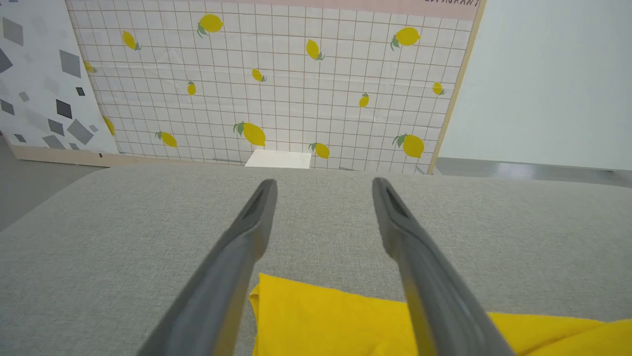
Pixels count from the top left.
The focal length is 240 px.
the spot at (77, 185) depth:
36 cm.
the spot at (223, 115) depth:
88 cm.
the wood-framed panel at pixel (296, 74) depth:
79 cm.
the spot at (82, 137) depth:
97 cm.
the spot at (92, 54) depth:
78 cm.
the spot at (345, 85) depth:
80 cm.
